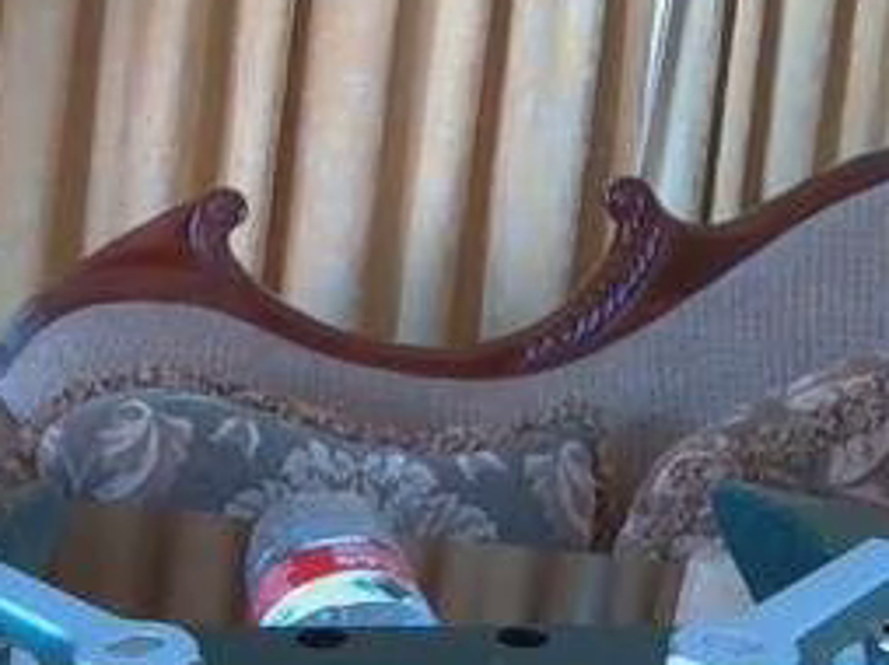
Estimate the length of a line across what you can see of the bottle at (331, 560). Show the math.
True span: about 6.3 cm
Opposite edges: (246, 560), (404, 560)
Apparent span = 404 - 246 = 158 px
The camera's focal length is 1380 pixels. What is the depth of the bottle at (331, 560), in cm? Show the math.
Depth = focal length * true span / apparent span = 1380 * 6.3 / 158 = 55.0 cm
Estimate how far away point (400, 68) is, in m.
2.405
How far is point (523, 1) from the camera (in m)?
2.408
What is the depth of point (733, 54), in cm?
244.0
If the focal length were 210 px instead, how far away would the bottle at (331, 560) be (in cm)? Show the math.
Depth = focal length * true span / apparent span = 210 * 6.3 / 158 = 8.4 cm
